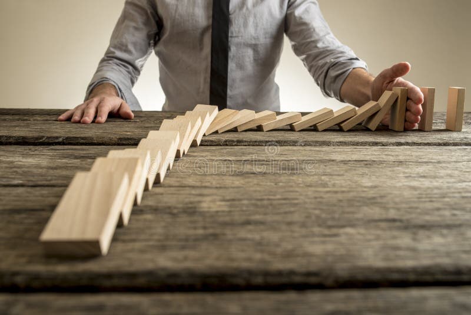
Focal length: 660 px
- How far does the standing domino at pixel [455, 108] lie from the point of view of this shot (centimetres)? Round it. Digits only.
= 111
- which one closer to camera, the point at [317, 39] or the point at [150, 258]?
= point at [150, 258]
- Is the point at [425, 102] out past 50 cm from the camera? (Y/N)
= Y
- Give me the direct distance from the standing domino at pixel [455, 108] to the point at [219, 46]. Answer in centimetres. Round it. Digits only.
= 71
